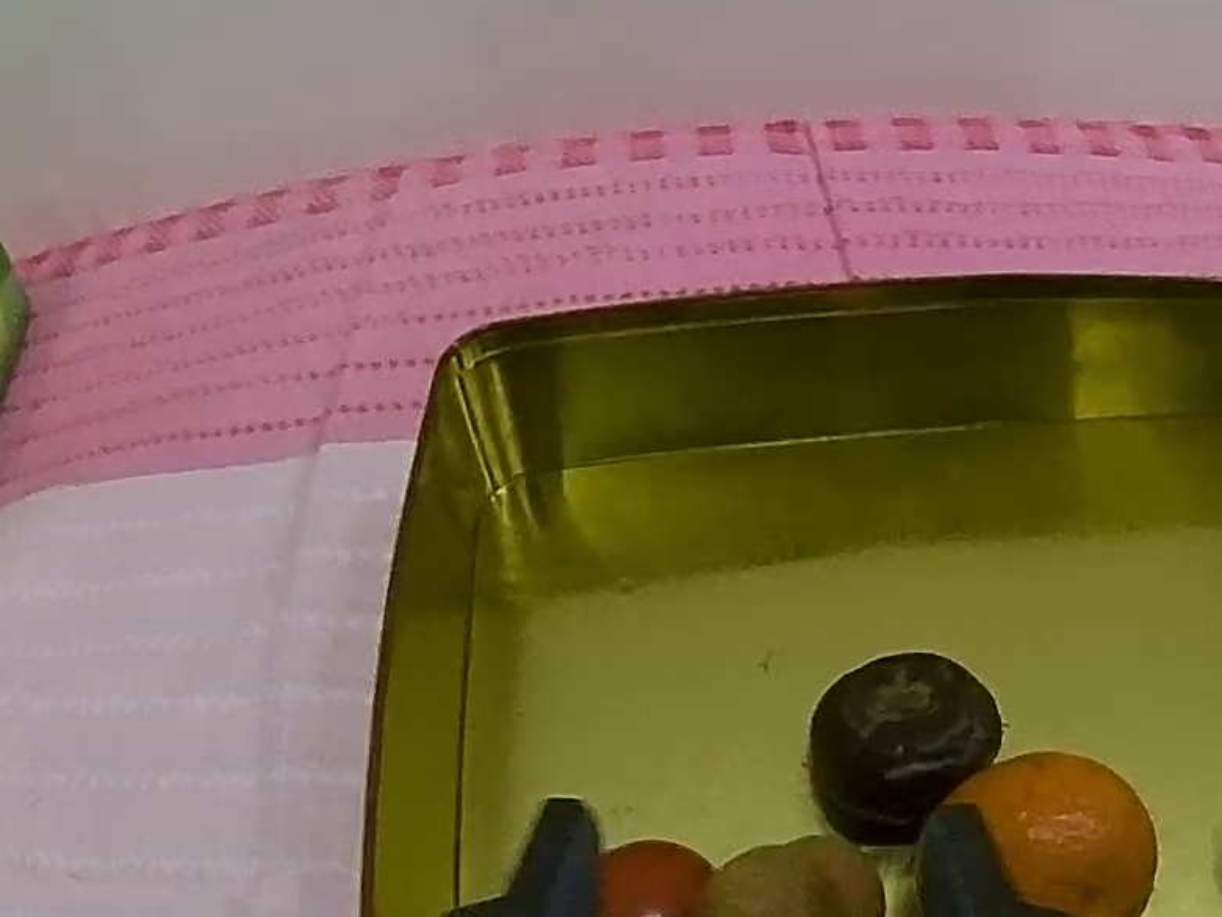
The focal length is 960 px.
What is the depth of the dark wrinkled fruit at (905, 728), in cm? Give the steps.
Actual span ≈ 3.8 cm
Edges: (822, 815), (965, 667)
Span in the image = √((965 − 822)² + (815 − 667)²) = 206 px
Depth = focal length × actual span ÷ span in the image = 960 × 3.8 ÷ 206 = 17.7 cm
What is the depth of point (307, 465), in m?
0.244
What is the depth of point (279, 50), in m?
0.293
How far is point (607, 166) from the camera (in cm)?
32.6
